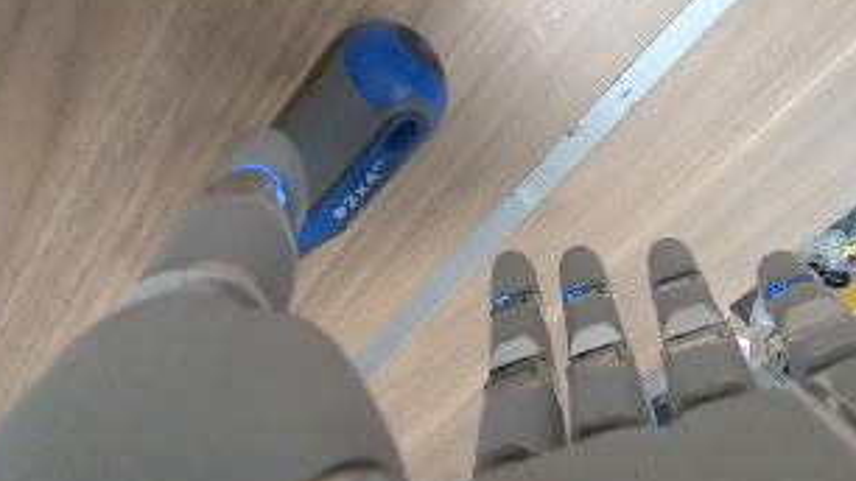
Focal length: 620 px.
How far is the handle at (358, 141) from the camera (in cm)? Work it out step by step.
Real span: about 3.3 cm
Edge pixels: (301, 87), (393, 173)
Apparent span = sqrt((393 - 301)^2 + (173 - 87)^2) = 126 px
Depth = focal length * real span / apparent span = 620 * 3.3 / 126 = 16.2 cm
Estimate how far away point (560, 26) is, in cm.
20.5
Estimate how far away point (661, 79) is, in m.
0.244
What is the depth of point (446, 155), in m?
0.228
